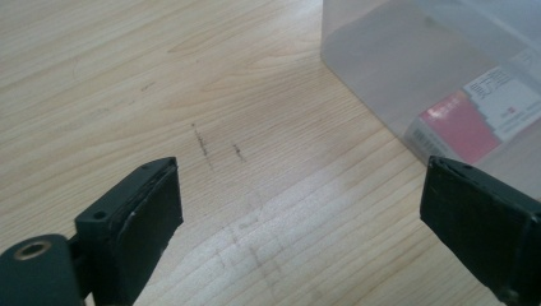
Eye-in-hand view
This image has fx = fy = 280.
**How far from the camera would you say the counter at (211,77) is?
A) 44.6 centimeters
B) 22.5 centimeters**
B)

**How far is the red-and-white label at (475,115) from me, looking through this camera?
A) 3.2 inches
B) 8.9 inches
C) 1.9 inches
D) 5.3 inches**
D)

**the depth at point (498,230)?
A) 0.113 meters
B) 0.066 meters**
B)

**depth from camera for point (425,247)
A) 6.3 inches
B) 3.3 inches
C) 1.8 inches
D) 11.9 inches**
A)

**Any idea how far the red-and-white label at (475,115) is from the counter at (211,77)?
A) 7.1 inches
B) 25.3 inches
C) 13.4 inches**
A)

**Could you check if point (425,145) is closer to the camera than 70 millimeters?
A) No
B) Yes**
A)

